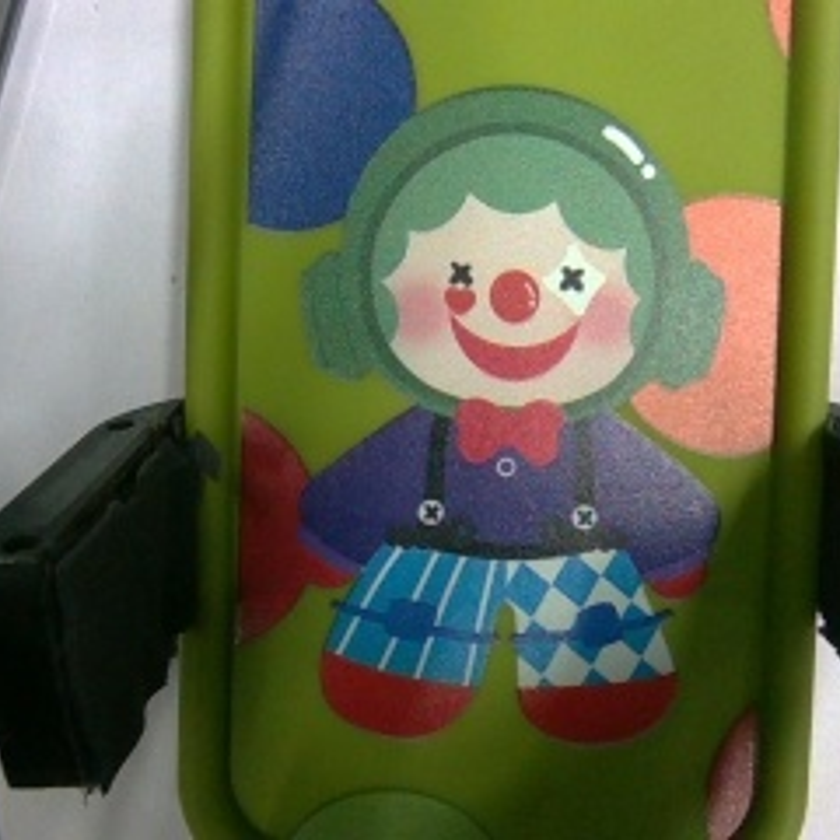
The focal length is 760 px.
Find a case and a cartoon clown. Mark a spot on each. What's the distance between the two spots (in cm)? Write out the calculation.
Case: at (512, 183), depth: about 8.2 cm
Cartoon clown: at (512, 288), depth: about 8.2 cm
Gap across the image: about 1.1 cm
Depth gap = 8.2 - 8.2 = 0.0 cm
Total distance = sqrt(gap across the image^2 + depth gap^2) = sqrt(1.1^2 + 0.0^2) = 1.1 cm
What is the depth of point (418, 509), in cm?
8.4
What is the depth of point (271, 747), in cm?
8.6
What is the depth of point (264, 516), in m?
0.085
